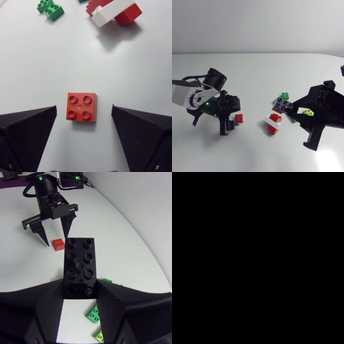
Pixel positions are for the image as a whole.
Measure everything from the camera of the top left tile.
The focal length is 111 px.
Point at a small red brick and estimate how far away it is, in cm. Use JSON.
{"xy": [82, 107], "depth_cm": 11.6}
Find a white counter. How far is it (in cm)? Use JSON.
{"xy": [166, 64], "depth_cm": 12.0}
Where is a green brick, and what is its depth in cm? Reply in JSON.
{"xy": [50, 8], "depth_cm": 19.0}
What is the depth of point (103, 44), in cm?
15.3
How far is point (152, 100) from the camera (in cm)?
11.4
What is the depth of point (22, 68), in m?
0.183
